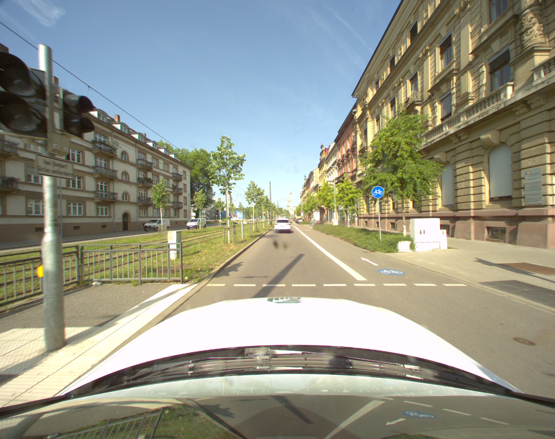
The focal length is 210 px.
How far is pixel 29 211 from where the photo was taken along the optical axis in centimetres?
2030

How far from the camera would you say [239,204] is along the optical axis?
6174 cm

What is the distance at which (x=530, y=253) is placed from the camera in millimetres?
7556

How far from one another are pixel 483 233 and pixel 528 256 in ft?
15.6

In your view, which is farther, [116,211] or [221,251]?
[116,211]

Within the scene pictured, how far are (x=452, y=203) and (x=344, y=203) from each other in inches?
345

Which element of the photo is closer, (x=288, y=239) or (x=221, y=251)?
(x=221, y=251)

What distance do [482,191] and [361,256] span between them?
867 cm

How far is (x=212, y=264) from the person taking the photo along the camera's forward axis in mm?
6651

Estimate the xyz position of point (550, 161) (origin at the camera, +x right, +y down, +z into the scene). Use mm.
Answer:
(10701, -2232, 8259)

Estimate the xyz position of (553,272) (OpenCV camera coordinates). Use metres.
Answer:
(7.02, 1.38, 5.36)

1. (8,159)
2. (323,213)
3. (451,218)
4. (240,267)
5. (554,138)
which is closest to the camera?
(240,267)

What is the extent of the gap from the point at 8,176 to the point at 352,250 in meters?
29.8

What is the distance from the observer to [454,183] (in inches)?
527

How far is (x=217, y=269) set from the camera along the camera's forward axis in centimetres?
594

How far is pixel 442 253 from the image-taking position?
8277mm

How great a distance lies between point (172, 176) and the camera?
45395mm

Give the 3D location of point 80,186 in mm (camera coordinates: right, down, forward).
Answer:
(-24784, -3880, 25596)

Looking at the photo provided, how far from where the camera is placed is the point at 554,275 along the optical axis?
5025 mm

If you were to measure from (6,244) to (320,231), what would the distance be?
2774cm

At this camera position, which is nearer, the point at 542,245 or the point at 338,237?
the point at 542,245

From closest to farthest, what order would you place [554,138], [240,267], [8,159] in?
1. [240,267]
2. [554,138]
3. [8,159]

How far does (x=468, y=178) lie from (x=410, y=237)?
19.8 feet
